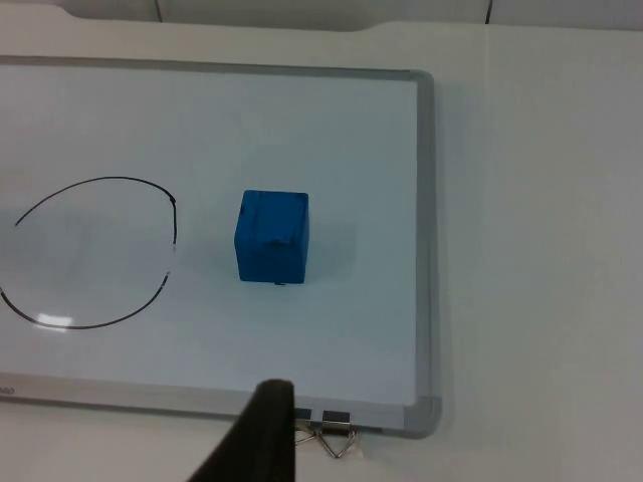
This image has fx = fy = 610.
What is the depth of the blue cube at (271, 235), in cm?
45.1
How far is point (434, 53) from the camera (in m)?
0.66
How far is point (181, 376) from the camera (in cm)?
41.4
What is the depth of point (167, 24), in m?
0.71
